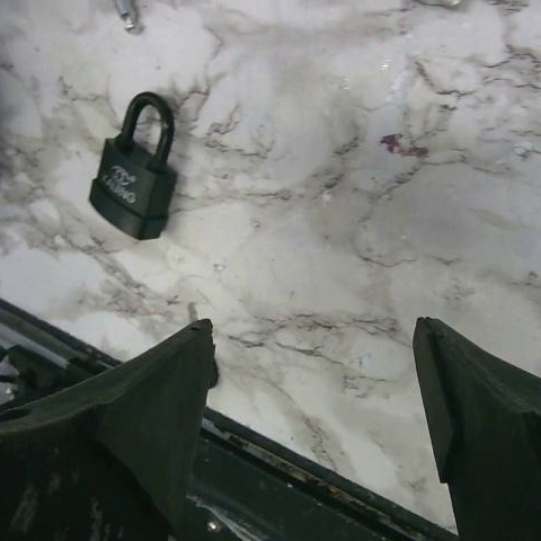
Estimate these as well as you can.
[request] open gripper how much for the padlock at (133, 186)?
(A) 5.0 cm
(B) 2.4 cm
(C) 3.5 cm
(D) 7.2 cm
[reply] A
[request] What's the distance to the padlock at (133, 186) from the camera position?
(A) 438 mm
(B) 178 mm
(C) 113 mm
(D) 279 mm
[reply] D
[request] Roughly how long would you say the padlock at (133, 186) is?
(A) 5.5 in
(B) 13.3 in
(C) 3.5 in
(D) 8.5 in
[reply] C
